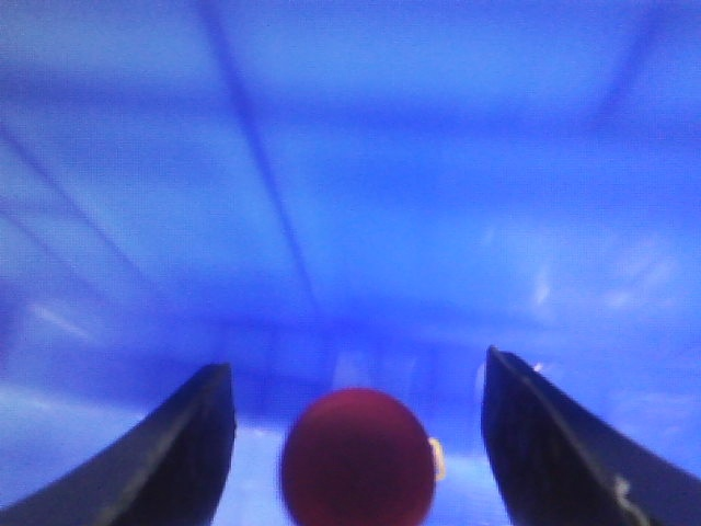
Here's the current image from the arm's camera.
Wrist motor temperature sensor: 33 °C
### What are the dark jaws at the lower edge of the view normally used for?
Gripping and holding objects.

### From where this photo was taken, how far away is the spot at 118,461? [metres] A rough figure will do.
0.08 metres

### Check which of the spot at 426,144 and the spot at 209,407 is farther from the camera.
The spot at 426,144

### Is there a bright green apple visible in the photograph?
No, there is not.

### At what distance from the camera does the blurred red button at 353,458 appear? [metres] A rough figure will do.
0.14 metres

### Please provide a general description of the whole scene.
The view is dominated by a bright, glossy blue surface with darker lines and soft reflections. At the lower edge, a blurred, dark red rounded object appears between two dark gripper fingers. A small yellowish item is partly visible just beside the red object.

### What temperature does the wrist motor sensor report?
33 °C

